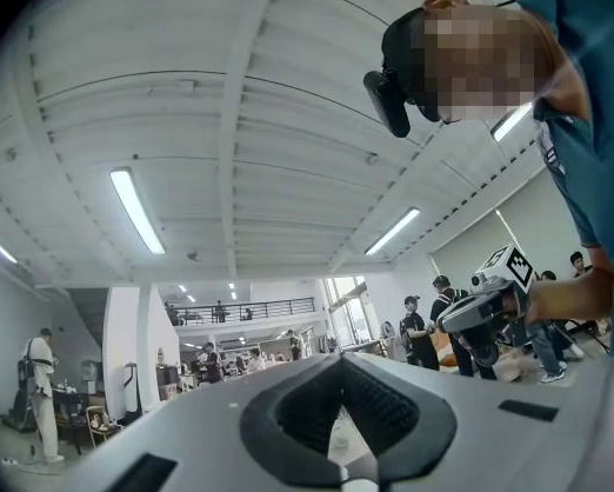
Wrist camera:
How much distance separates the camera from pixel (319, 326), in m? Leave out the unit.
4.88
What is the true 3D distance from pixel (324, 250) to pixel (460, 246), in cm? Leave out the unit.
291
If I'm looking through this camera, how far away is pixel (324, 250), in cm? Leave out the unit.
335
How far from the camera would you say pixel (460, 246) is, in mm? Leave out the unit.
2902
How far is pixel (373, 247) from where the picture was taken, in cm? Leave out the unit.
275
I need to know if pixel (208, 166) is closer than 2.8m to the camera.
yes
